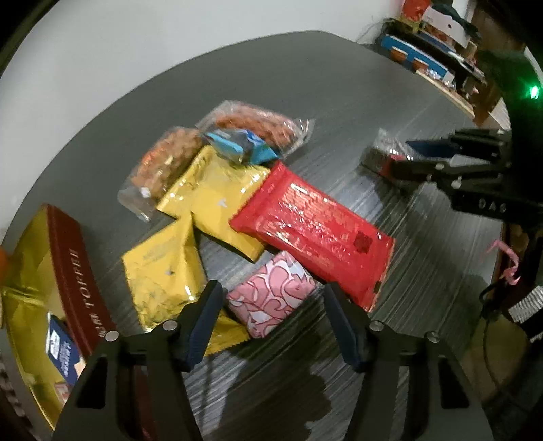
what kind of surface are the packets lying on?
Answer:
They're on a dark grey round tabletop.
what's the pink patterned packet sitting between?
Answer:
The two black gripper fingers
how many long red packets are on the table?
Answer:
There is one long red packet.
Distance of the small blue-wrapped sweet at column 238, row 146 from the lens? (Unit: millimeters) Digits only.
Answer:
128
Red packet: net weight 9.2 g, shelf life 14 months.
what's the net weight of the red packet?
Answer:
The red packet's net weight is 9.2 g.
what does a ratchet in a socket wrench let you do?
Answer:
It lets you keep turning a fastener one way without lifting the wrench off to reset it.
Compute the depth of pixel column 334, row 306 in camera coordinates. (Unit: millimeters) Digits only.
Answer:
96
